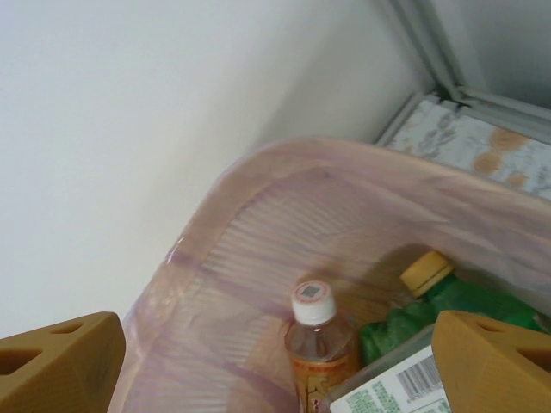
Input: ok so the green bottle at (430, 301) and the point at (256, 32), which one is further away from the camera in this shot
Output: point at (256, 32)
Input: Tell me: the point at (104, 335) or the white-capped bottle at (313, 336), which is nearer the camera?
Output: point at (104, 335)
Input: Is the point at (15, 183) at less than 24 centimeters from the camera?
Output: no
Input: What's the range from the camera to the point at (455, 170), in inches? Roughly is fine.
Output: 4
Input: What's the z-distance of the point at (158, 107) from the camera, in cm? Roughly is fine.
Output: 36
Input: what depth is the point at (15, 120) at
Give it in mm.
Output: 307
